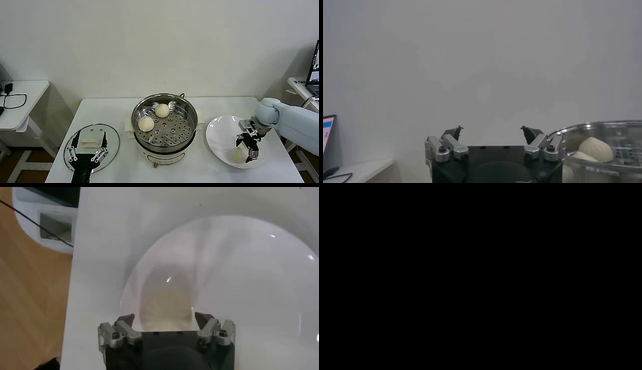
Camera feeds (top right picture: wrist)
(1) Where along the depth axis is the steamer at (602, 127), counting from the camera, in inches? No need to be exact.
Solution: About 18 in.
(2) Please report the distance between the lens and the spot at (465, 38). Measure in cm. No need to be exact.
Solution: About 66 cm.
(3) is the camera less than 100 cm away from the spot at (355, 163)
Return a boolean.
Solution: True
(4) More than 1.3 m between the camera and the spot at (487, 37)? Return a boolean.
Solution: False
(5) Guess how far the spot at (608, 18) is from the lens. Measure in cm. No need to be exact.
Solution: About 63 cm.
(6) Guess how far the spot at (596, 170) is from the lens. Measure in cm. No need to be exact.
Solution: About 25 cm.
